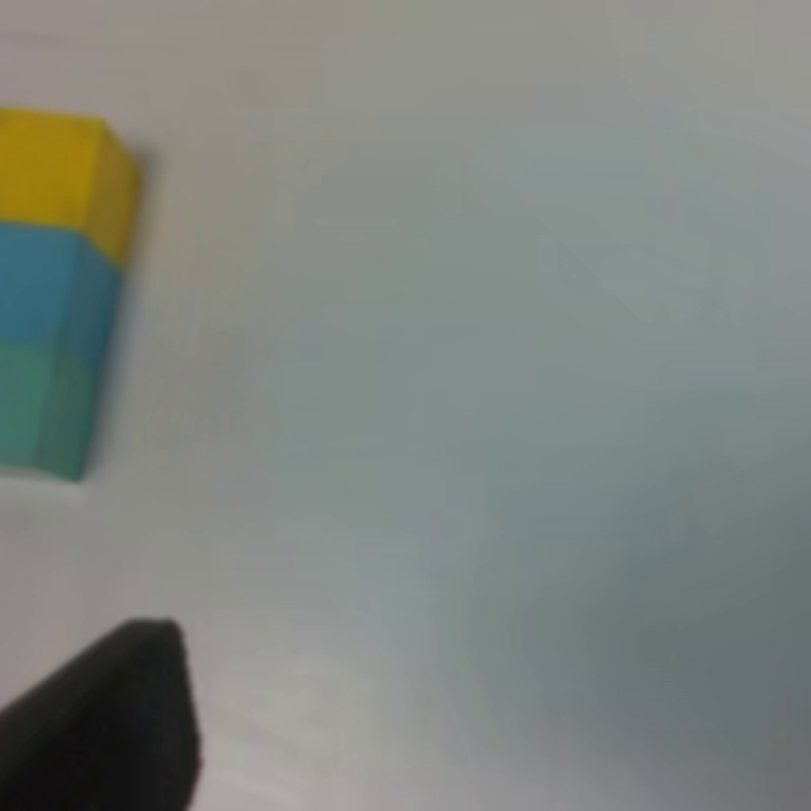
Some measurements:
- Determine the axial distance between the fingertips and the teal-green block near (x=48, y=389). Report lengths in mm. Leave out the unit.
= 216
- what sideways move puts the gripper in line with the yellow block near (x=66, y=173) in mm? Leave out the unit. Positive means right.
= -163
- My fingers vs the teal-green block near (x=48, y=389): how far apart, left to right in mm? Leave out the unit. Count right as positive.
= -163
